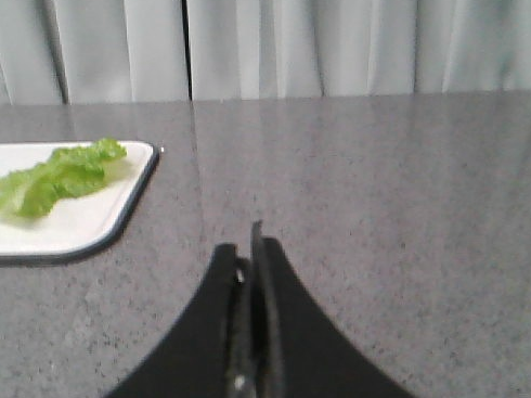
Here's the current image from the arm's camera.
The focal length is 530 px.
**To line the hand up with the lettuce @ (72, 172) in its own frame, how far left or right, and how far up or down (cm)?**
left by 16.8 cm, down by 14.5 cm

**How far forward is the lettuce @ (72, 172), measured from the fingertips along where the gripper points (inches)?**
14.8 in

